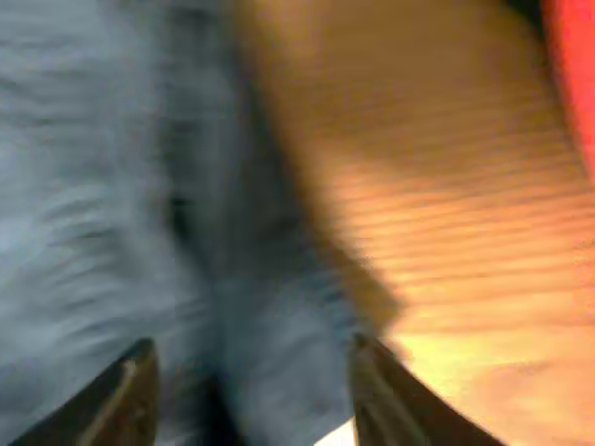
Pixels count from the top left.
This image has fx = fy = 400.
> Tell me how to nudge the arm so it's aiming right at the cloth at (247, 372).
Just 2 mm to the left and 62 mm down.
> Depth of the cloth at (247, 372) from the viewer?
It's 176 mm away.
